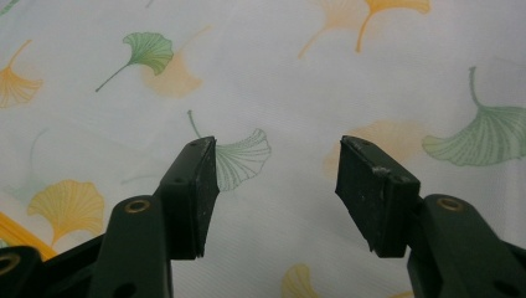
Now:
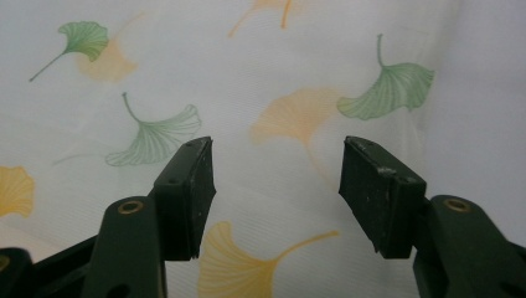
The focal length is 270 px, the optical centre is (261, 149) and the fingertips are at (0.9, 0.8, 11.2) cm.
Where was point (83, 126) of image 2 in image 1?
[149, 143]
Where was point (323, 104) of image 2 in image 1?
[405, 141]
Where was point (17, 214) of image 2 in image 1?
[87, 231]
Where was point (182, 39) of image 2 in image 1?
[250, 57]
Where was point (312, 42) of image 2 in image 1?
[391, 70]
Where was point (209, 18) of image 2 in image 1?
[277, 35]
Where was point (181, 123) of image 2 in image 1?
[250, 149]
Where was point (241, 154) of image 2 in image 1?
[314, 188]
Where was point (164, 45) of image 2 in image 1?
[230, 62]
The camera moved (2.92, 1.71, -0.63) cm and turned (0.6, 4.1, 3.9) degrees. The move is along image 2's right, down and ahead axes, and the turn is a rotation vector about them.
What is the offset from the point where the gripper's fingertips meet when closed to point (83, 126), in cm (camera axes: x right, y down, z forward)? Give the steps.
In image 1: (149, 143)
Lens distortion: small
Without the rotation = (149, 143) rotated by (-0.6, -4.1, -3.9) degrees = (126, 154)
Shift in x = 126 - 83 = 43 px
Pixels from centre = 126 - 261 = -135 px
Depth = (focal length · move right - pixels from centre · move ahead) / shift = (270 · 2.92 - (-135) · (-0.63)) / 43 = (788.4 - 85.05) / 43 = 703.35 / 43 = 16.4 cm
Right of the camera ≈ -11.0 cm
Down from the camera ≈ -1.4 cm
From the fingertips = (right, down, depth) - fingertips = (-11.0, -1.4, 16.4) - (0.9, 0.8, 11.2) = (-11.9, -2.2, 5.2) cm
Would the fingertips close on that exact spot? no
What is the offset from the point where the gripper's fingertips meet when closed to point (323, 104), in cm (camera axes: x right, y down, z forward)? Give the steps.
In image 1: (405, 141)
Lens distortion: small
Without the rotation = (405, 141) rotated by (-0.6, -4.1, -3.9) degrees = (380, 135)
Shift in x = 380 - 323 = 57 px
Pixels from centre = 380 - 261 = 119 px
Depth = (focal length · move right - pixels from centre · move ahead) / shift = (270 · 2.92 - 119 · (-0.63)) / 57 = (788.4 - (-74.97)) / 57 = 863.37 / 57 = 15.1 cm
Right of the camera = (x - centre x) · depth / focal length = (323 - 261) · 15.1 / 270 = 3.5 cm
Down from the camera = (y - centre y) · depth / focal length = (104 - 149) · 15.1 / 270 = -2.5 cm
From the fingertips = (right, down, depth) - fingertips = (3.5, -2.5, 15.1) - (0.9, 0.8, 11.2) = (2.6, -3.3, 3.9) cm
Would the fingertips close on that exact spot? no
